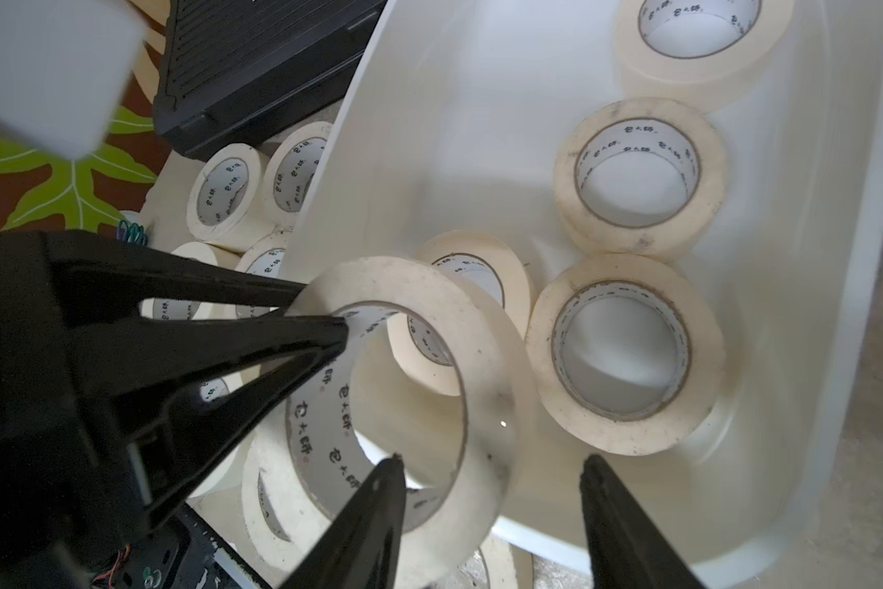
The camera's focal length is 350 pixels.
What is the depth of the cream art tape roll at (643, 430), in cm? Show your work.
True span ≈ 11.2 cm
Edge pixels: (552, 415), (697, 293)
Apparent span = √((697 - 552)² + (415 - 293)²) = 189 px
Depth = focal length × true span / apparent span = 350 × 11.2 / 189 = 20.7 cm
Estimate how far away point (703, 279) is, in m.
0.244
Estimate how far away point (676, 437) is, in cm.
19.4
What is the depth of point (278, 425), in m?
0.143
